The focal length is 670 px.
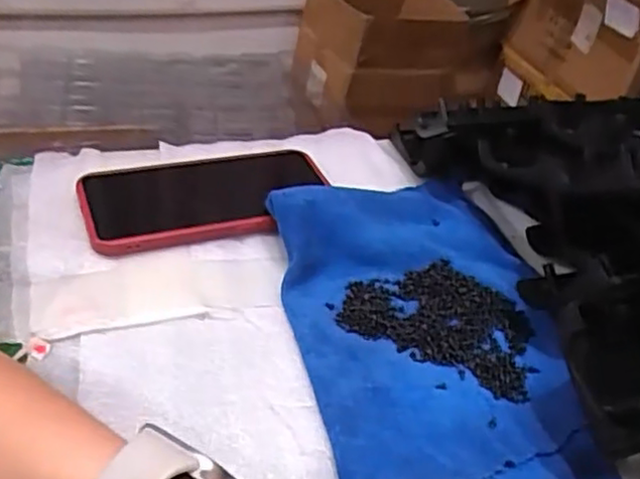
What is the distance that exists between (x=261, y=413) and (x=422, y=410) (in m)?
0.081

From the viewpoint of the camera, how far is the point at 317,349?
0.359 metres

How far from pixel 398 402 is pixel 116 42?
4.917 ft

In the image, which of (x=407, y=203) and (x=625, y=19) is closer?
(x=407, y=203)

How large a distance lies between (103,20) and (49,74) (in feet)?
0.583

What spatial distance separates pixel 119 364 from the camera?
1.132 feet

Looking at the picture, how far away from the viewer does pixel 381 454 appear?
0.316 meters

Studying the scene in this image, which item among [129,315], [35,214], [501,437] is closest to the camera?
[501,437]

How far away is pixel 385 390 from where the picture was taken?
13.57 inches

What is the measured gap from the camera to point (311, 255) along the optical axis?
0.402m

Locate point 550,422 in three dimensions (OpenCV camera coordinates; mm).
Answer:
(117, 92, 337)

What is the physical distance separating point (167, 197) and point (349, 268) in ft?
0.475

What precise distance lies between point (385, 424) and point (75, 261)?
20.4 cm

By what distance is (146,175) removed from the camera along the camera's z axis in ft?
1.497

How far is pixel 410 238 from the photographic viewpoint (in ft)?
1.422

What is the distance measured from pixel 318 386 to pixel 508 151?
190mm

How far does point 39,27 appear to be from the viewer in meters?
1.499

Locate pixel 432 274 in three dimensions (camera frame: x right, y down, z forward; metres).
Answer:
(0.070, 0.022, 0.414)

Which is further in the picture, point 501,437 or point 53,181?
point 53,181

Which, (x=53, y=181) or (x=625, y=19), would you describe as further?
(x=625, y=19)

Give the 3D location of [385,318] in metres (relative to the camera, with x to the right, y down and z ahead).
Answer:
(0.038, 0.046, 0.384)

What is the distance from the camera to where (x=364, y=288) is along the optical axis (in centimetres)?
40.2

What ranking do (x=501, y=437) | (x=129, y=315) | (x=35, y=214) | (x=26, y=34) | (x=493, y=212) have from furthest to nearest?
(x=26, y=34) → (x=493, y=212) → (x=35, y=214) → (x=129, y=315) → (x=501, y=437)
